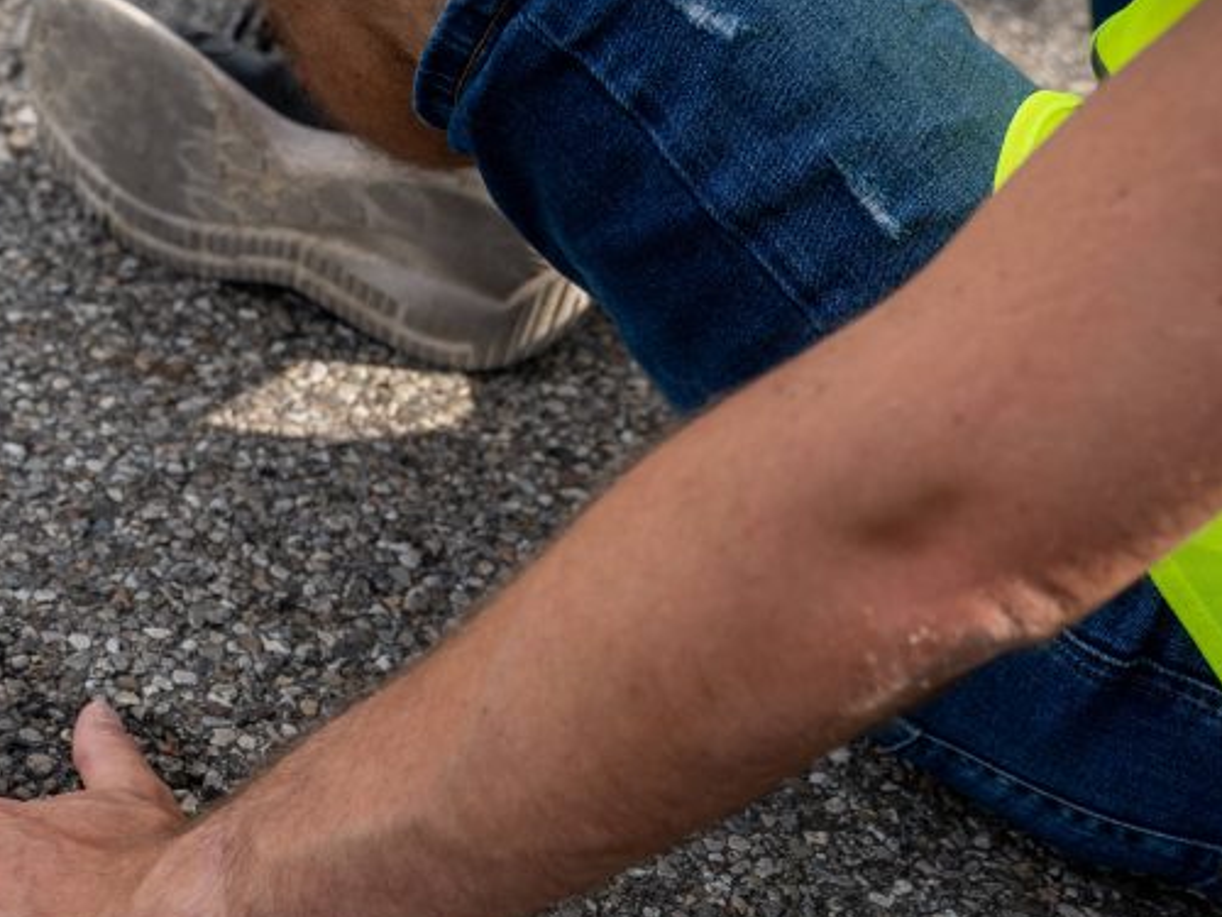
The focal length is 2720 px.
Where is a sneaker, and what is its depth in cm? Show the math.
Location: (277, 187)
Endpoints: (25, 52), (553, 338)
Apparent span = √((553 − 25)² + (338 − 52)²) = 600 px
True span ≈ 25.8 cm
Depth = focal length × true span ÷ apparent span = 2720 × 25.8 ÷ 600 = 117.0 cm
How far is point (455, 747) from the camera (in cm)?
71.9
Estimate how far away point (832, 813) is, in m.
0.989
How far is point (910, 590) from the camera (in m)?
0.636
